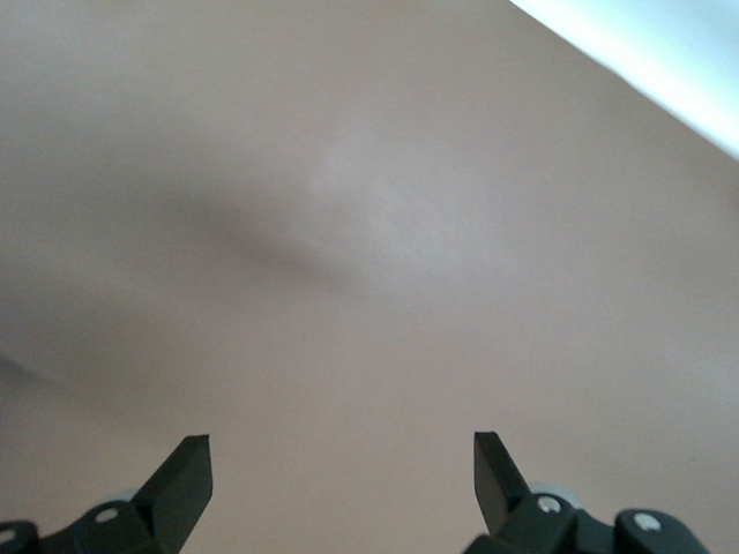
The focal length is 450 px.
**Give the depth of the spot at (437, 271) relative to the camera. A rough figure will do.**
49 centimeters.

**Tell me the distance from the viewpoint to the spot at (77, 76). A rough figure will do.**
43 centimeters.

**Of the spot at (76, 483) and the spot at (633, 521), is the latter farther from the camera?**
No.

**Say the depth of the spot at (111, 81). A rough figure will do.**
44 centimeters.

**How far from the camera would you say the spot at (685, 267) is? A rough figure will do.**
51 centimeters.

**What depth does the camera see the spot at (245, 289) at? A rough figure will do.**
48 centimeters.

